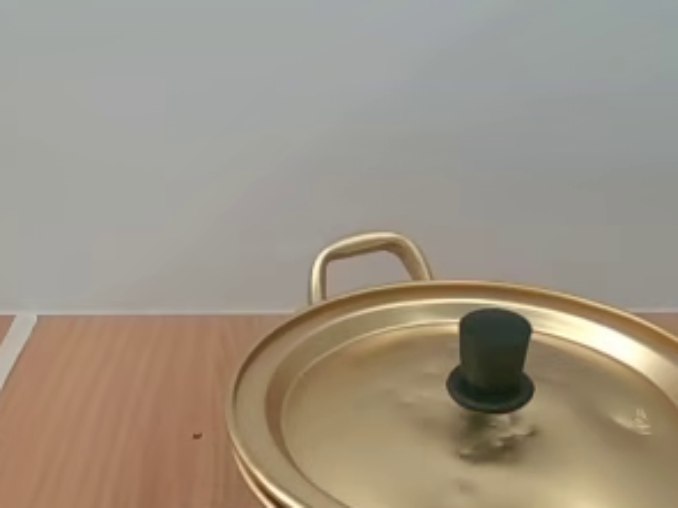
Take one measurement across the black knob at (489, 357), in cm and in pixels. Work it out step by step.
True size ~ 3.3 cm
Opposite edges: (489, 309), (489, 412)
Size in pixels = 412 - 309 = 103 px
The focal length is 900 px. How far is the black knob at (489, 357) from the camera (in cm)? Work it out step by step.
Depth = focal length * true size / size in pixels = 900 * 3.3 / 103 = 28.8 cm
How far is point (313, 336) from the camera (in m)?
0.324
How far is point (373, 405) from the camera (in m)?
0.288
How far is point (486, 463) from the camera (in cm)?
26.1
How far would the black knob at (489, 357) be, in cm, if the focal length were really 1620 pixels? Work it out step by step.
Depth = focal length * true size / size in pixels = 1620 * 3.3 / 103 = 51.9 cm
